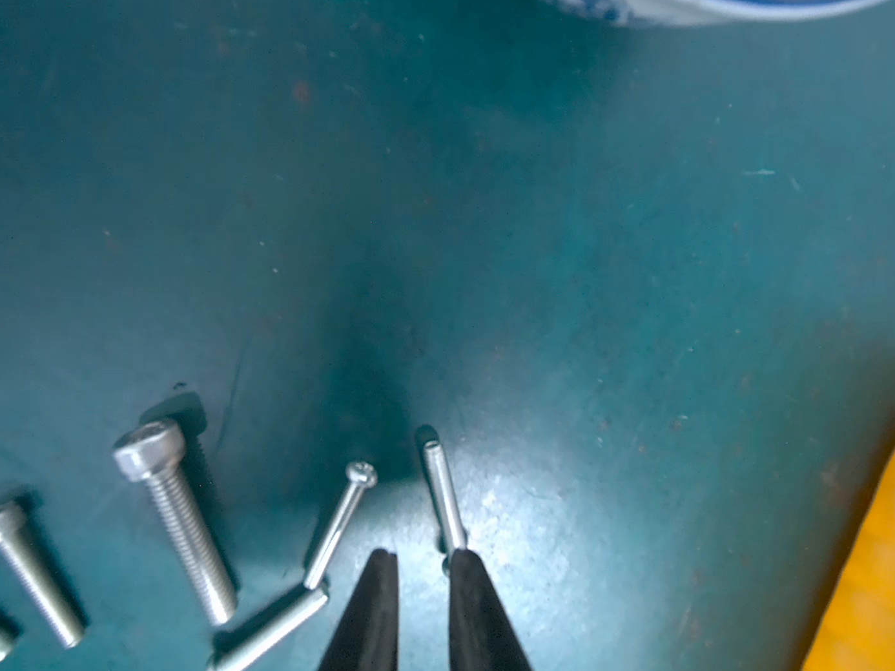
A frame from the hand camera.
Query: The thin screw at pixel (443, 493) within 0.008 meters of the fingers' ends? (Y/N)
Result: N
